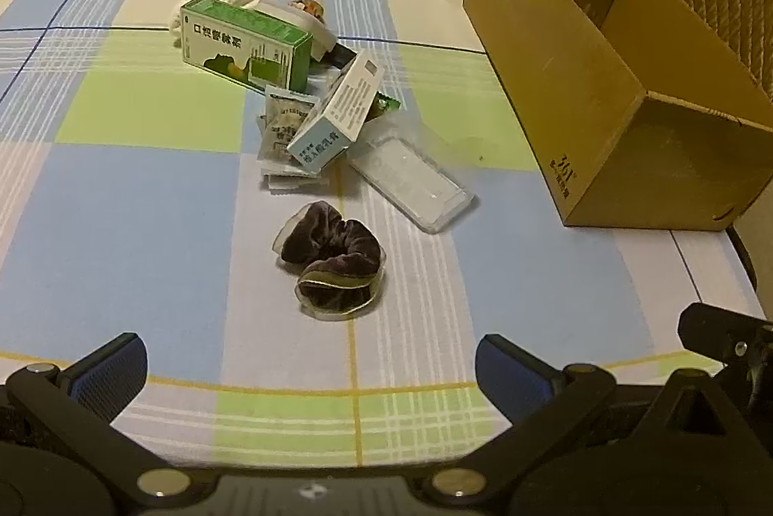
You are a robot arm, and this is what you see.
**Question:** Ignoring the half of the frame that the cardboard box at 646,123 is in, which half remains to look at, left or right?
**Answer:** left

**Question:** If an opening were sized for the cardboard box at 646,123 but the brown velvet scrunchie needed to pass through, would it be too narrow or too wide?
**Answer:** too wide

**Question:** Suppose the image is mirrored across its vertical midline. Is the cardboard box at 646,123 then left or right of centre?
**Answer:** left

